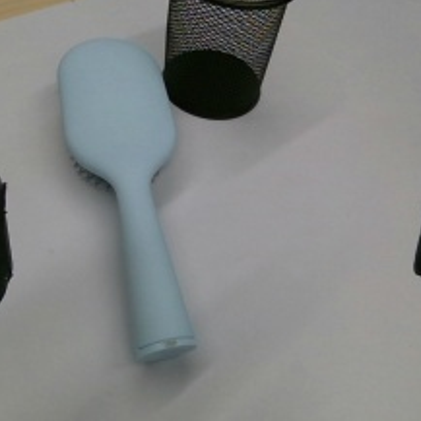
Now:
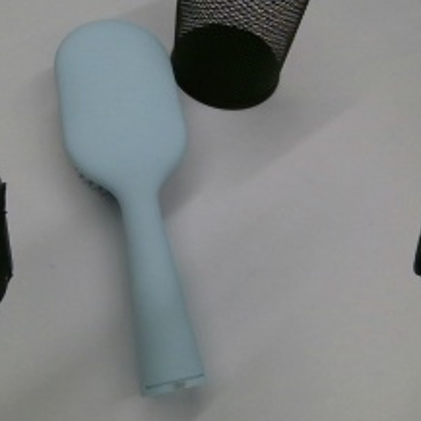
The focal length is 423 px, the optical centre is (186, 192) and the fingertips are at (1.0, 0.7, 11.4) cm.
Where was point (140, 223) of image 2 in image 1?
[134, 210]
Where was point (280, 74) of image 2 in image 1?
[260, 88]
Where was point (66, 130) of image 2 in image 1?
[67, 129]
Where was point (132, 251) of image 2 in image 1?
[127, 231]
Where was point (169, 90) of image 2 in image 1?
[161, 96]
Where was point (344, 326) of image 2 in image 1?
[330, 309]
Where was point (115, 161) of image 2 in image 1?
[112, 155]
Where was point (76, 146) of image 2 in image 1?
[76, 142]
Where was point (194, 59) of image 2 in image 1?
[183, 73]
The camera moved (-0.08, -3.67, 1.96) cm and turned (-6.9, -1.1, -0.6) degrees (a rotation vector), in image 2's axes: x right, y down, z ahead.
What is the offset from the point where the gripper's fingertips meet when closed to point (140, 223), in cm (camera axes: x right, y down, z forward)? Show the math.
In image 1: (134, 210)
Lens distortion: small
Corrected for the turn = (134, 210) rotated by (6.9, 1.1, 0.6) degrees = (142, 158)
Parallax in y = 158 - 223 = -65 px
Pixels from centre = 158 - 192 = -34 px
Depth = (focal length * move down - pixels from centre * move ahead) / parallax = (423 * (-3.67) - (-34) * 1.96) / (-65) = (-1552.41 - (-66.64)) / (-65) = -1485.77 / (-65) = 22.9 cm
Right of the camera = (x - centre x) * depth / focal length = (140 - 186) * 22.9 / 423 = -2.5 cm
Down from the camera = (y - centre y) * depth / focal length = (223 - 192) * 22.9 / 423 = 1.7 cm
Offset = (right, down, depth) - fingertips = (-2.5, 1.7, 22.9) - (1.0, 0.7, 11.4) = (-3.5, 1.0, 11.5) cm
If I closed now, would that point be between the fingertips? no
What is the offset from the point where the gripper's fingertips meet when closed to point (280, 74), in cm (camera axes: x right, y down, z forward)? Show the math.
In image 1: (260, 88)
Lens distortion: small
Corrected for the turn = (260, 88) rotated by (6.9, 1.1, 0.6) degrees = (273, 32)
Parallax in y = 32 - 74 = -42 px
Pixels from centre = 32 - 192 = -160 px
Depth = (focal length * move down - pixels from centre * move ahead) / parallax = (423 * (-3.67) - (-160) * 1.96) / (-42) = (-1552.41 - (-313.6)) / (-42) = -1238.81 / (-42) = 29.5 cm
Right of the camera = (x - centre x) * depth / focal length = (280 - 186) * 29.5 / 423 = 6.6 cm
Down from the camera = (y - centre y) * depth / focal length = (74 - 192) * 29.5 / 423 = -8.2 cm
Offset = (right, down, depth) - fingertips = (6.6, -8.2, 29.5) - (1.0, 0.7, 11.4) = (5.6, -8.9, 18.1) cm
If I closed now, would that point be between the fingertips? no
